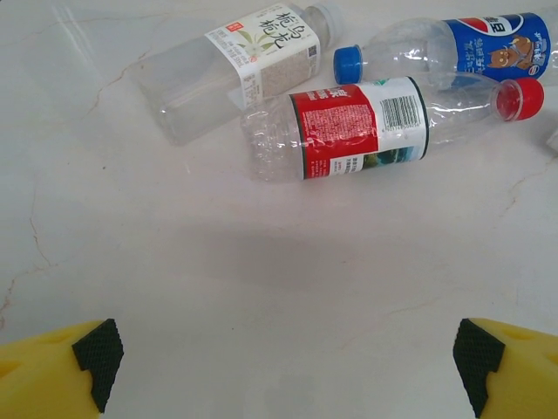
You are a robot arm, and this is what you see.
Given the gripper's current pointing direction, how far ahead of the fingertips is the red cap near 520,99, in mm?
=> ~196 millimeters
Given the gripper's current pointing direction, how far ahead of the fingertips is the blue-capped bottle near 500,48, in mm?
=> ~234 millimeters
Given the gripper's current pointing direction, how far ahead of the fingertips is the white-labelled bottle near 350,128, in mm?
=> ~165 millimeters
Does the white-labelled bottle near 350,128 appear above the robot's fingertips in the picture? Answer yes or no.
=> Yes
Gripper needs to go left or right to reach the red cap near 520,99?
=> Right
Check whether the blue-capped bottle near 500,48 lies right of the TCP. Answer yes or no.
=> Yes
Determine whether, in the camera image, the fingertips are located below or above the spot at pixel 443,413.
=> Above
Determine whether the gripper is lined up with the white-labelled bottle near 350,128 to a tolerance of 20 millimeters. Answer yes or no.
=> No
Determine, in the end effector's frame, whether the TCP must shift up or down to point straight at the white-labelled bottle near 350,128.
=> Up
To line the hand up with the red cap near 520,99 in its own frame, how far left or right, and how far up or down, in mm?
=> Right: 177 millimeters; up: 36 millimeters
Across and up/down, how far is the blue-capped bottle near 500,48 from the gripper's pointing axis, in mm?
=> Right: 175 millimeters; up: 70 millimeters
